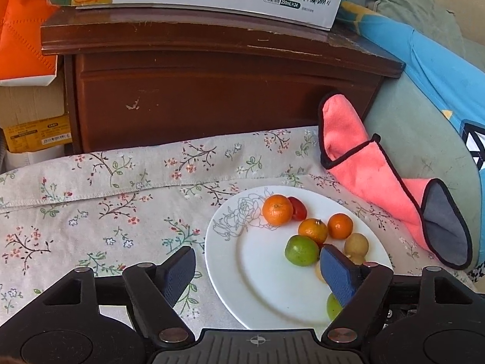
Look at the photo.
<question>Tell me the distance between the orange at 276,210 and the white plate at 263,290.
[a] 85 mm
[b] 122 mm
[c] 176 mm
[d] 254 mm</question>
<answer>[a] 85 mm</answer>
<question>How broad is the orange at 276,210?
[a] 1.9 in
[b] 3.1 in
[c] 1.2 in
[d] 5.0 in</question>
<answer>[c] 1.2 in</answer>
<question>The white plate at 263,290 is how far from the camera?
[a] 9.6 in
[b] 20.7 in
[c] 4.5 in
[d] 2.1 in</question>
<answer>[a] 9.6 in</answer>
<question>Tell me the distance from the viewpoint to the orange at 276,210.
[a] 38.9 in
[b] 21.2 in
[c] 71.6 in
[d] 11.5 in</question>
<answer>[d] 11.5 in</answer>
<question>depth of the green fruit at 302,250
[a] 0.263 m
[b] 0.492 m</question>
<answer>[a] 0.263 m</answer>
